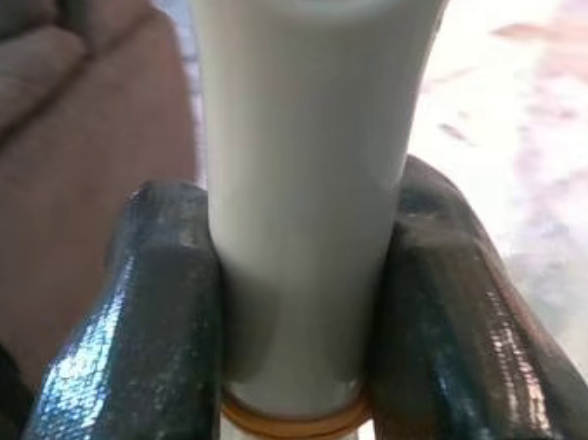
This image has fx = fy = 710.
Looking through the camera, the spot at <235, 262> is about 0.08 meters away.
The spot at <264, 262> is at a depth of 0.08 meters.
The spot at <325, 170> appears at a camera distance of 0.07 meters.
